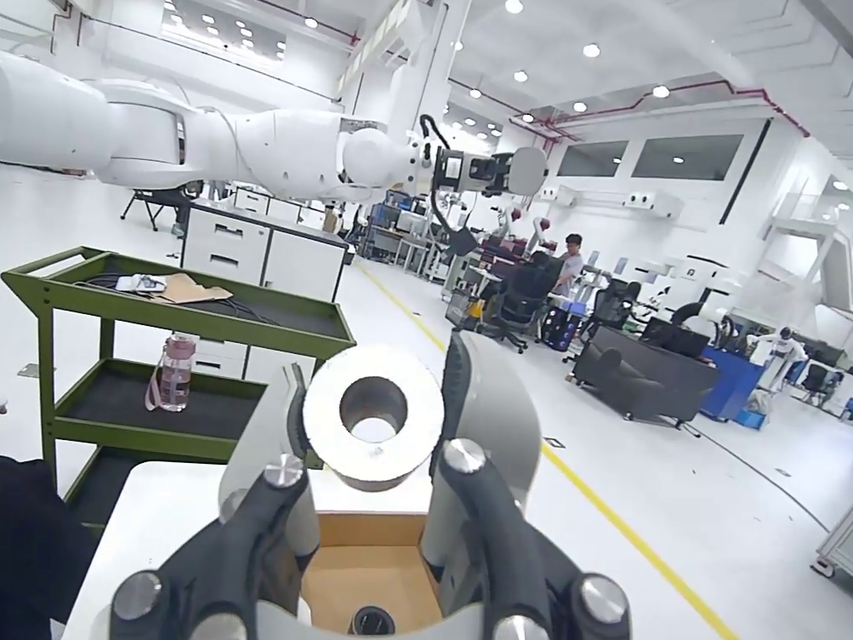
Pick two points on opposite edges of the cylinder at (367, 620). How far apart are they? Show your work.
True size ≈ 4.7 cm
Opposite edges: (351, 620), (393, 620)
Size in pixels = 393 - 351 = 42 px
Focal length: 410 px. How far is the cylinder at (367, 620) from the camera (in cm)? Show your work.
Distance = focal length × true size / size in pixels = 410 × 4.7 / 42 = 45.9 cm
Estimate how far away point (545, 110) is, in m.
6.30
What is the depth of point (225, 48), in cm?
598.9
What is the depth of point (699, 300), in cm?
334.2
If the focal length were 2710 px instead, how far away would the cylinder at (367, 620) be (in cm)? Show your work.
Distance = focal length × true size / size in pixels = 2710 × 4.7 / 42 = 303.3 cm
